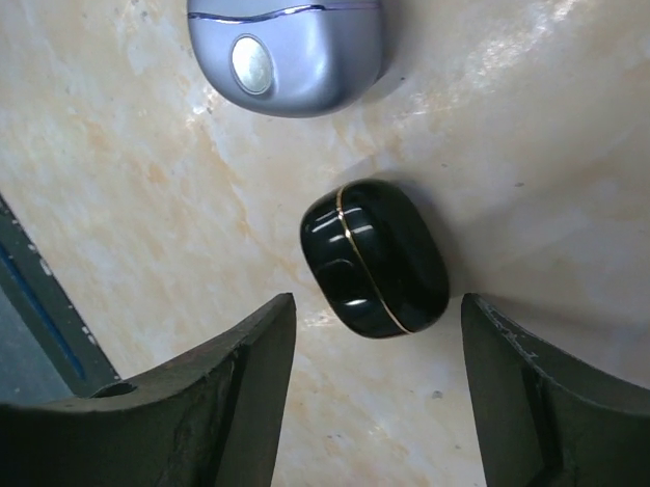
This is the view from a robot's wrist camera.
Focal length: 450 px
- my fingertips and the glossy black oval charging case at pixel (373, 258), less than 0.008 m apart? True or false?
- False
